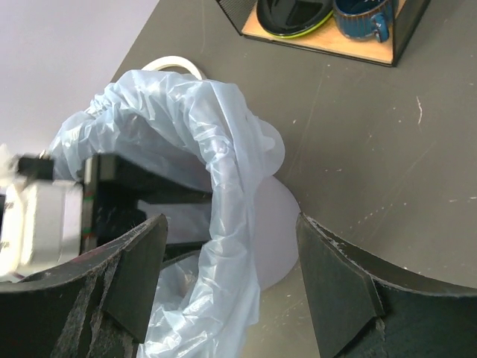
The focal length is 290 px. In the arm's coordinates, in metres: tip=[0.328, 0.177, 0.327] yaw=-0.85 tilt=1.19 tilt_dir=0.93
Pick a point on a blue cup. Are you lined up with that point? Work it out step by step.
Blue cup: at (361, 19)
Going straight down, the gripper lands at: (333, 247)
Error right in the picture: about 0.075 m
Error up in the picture: about 0.296 m
Picture right, in the arm's axes = (cos(yaw), sin(yaw)) = (cos(-0.85), sin(-0.85)) = (0.660, -0.751)
Picture up, in the arm's axes = (-sin(yaw), cos(yaw)) = (0.751, 0.660)
Move = error right * picture right + error up * picture up = 0.075 * (0.660, -0.751) + 0.296 * (0.751, 0.660) = (0.272, 0.139) m
New position = tip + move = (0.328, 0.177) + (0.272, 0.139) = (0.600, 0.316) m
Distance to move = sqrt(0.272^2 + 0.139^2) = 0.305 m
Lined up (within 0.02 m)? 0.305 >= 0.02, so no
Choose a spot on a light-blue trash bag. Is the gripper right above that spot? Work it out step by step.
Light-blue trash bag: at (162, 119)
Going straight down, the gripper lands at: (333, 247)
Error right in the picture: about -0.093 m
Error up in the picture: about 0.099 m
Picture right, in the arm's axes = (cos(yaw), sin(yaw)) = (cos(-0.85), sin(-0.85)) = (0.660, -0.751)
Picture up, in the arm's axes = (-sin(yaw), cos(yaw)) = (0.751, 0.660)
Move = error right * picture right + error up * picture up = -0.093 * (0.660, -0.751) + 0.099 * (0.751, 0.660) = (0.013, 0.135) m
New position = tip + move = (0.328, 0.177) + (0.013, 0.135) = (0.341, 0.312) m
Distance to move = sqrt(0.013^2 + 0.135^2) = 0.136 m
Lined up (within 0.02 m)? 0.136 >= 0.02, so no
